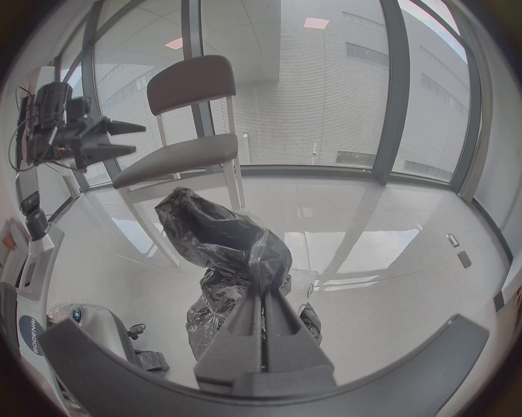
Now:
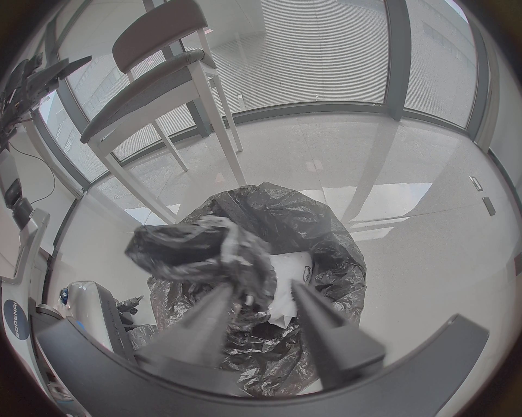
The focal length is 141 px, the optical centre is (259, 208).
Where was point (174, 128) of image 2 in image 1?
hidden
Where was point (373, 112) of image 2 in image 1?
[362, 177]
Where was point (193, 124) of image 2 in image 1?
hidden
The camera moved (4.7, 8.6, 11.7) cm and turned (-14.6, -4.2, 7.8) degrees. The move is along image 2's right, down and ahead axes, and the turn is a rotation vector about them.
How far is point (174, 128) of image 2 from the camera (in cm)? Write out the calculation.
Match in image 1: hidden, so can't triangulate
Depth by eye ≈ 100.2 cm
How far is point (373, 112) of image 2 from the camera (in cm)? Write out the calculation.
Match in image 1: (362, 177)
Lens distortion: too large to triangulate
Depth by eye ≈ 74.8 cm
